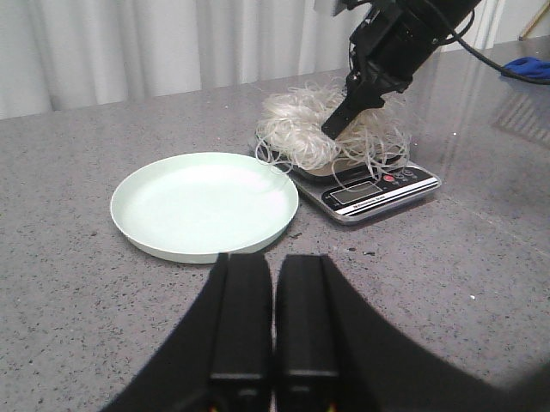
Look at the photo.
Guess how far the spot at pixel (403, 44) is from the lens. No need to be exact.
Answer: Approximately 364 millimetres.
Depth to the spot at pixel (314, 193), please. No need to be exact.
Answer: I'd say 432 millimetres.
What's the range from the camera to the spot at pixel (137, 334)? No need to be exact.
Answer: Roughly 300 millimetres from the viewpoint.
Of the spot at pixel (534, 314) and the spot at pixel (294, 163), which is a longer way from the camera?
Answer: It's the spot at pixel (294, 163).
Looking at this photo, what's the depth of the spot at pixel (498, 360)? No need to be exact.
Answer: Estimated at 292 millimetres.
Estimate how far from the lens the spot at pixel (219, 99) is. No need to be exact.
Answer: Roughly 734 millimetres.
